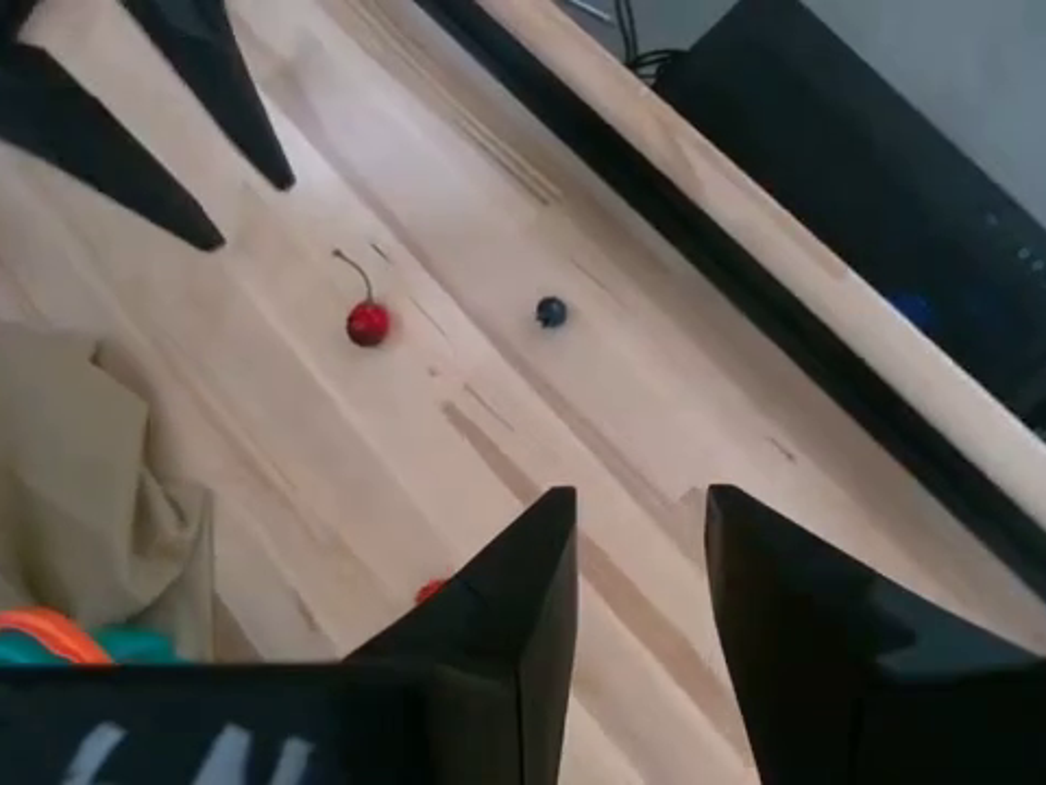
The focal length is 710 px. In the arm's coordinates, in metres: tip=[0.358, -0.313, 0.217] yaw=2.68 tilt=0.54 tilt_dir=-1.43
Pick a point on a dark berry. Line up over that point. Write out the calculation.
Dark berry: at (550, 310)
Going straight down, the gripper lands at: (763, 473)
Offset right in the picture ~ -0.097 m
Offset up in the picture ~ 0.077 m
Picture right, in the arm's axes = (cos(yaw), sin(yaw)) = (cos(2.68), sin(2.68)) = (-0.895, 0.445)
Picture up, in the arm's axes = (-sin(yaw), cos(yaw)) = (-0.445, -0.895)
Move = offset right * picture right + offset up * picture up = -0.097 * (-0.895, 0.445) + 0.077 * (-0.445, -0.895) = (0.053, -0.112) m
New position = tip + move = (0.358, -0.313) + (0.053, -0.112) = (0.411, -0.425) m
Distance to move = sqrt(0.053**2 + (-0.112)**2) = 0.124 m
Lined up before moving (within 0.02 m)? 0.124 >= 0.02, so no
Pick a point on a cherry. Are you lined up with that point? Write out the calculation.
Cherry: at (367, 325)
Going straight down, the gripper lands at: (763, 473)
Offset right in the picture ~ -0.198 m
Offset up in the picture ~ 0.075 m
Picture right, in the arm's axes = (cos(yaw), sin(yaw)) = (cos(2.68), sin(2.68)) = (-0.895, 0.445)
Picture up, in the arm's axes = (-sin(yaw), cos(yaw)) = (-0.445, -0.895)
Move = offset right * picture right + offset up * picture up = -0.198 * (-0.895, 0.445) + 0.075 * (-0.445, -0.895) = (0.144, -0.155) m
New position = tip + move = (0.358, -0.313) + (0.144, -0.155) = (0.502, -0.468) m
Distance to move = sqrt(0.144**2 + (-0.155)**2) = 0.212 m
Lined up (within 0.02 m)? 0.212 >= 0.02, so no
